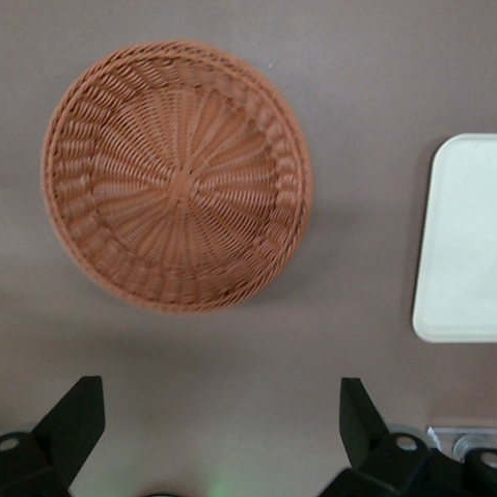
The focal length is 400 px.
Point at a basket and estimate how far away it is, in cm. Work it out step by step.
Location: (176, 170)
Endpoints: (177, 42), (177, 312)
Size in pixels = 312 − 42 = 270 px
True size ≈ 28.7 cm
Depth = focal length × true size / size in pixels = 400 × 28.7 / 270 = 42.5 cm
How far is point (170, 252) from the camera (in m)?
0.498
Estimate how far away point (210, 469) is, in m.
0.616
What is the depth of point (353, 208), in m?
0.493
